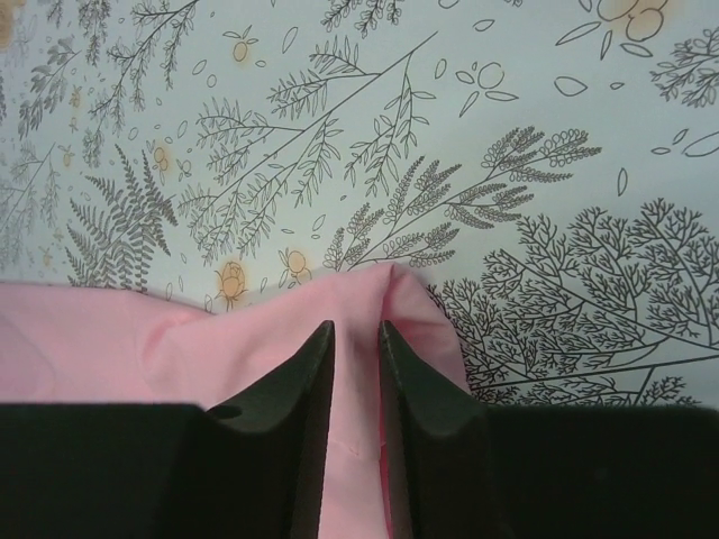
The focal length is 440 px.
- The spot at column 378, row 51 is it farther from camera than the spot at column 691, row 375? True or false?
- True
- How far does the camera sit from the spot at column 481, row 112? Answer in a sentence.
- The spot at column 481, row 112 has a depth from the camera of 142 mm.
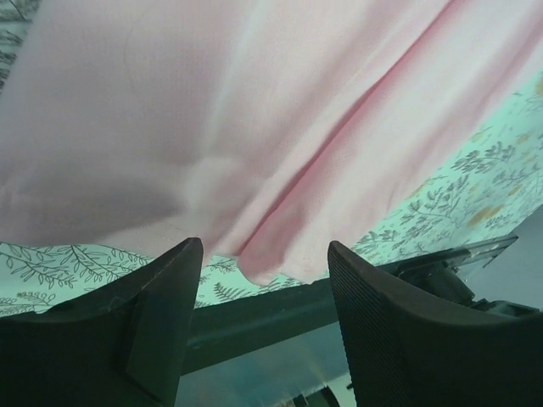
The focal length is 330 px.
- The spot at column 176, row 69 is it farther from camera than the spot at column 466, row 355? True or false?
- True
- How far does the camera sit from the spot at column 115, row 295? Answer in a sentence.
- The spot at column 115, row 295 has a depth from the camera of 83 mm.
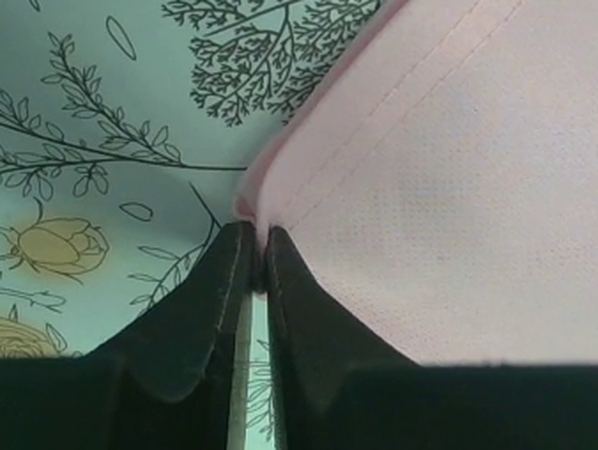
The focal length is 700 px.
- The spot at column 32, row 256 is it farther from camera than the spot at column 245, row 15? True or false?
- True
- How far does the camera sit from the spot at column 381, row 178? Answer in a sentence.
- The spot at column 381, row 178 has a depth from the camera of 142 mm.
